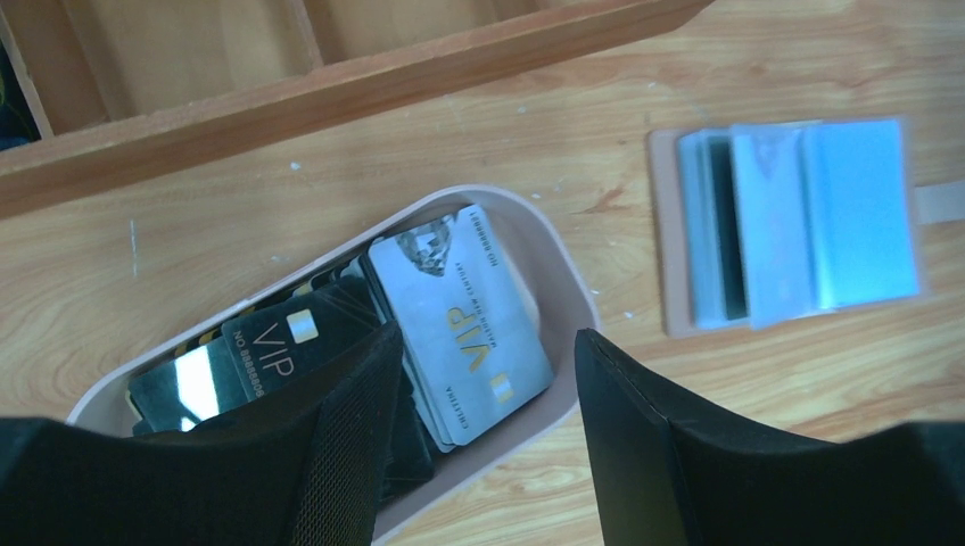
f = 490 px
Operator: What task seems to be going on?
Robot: The gripper seems to be picking up or sorting plastic cards.
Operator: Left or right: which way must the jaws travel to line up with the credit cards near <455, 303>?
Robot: left
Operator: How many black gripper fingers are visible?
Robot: There are two black gripper fingers visible.
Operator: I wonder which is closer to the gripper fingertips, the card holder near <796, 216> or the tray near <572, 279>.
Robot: the tray
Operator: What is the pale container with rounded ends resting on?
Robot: It is resting on a surface with a light wood grain.
